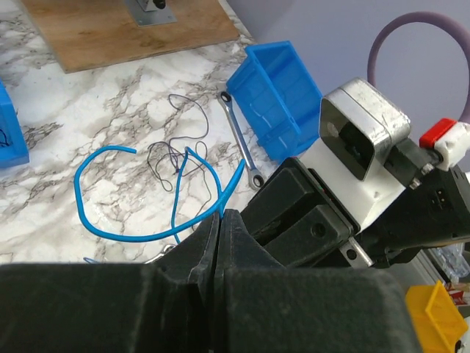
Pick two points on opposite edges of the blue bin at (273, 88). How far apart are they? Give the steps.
True size ≈ 17.7 cm
Edges: (245, 116), (311, 78)
Apparent size = √((311 − 245)² + (116 − 78)²) = 76 px
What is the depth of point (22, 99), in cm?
41.7
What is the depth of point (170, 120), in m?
0.546
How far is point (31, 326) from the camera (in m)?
0.030
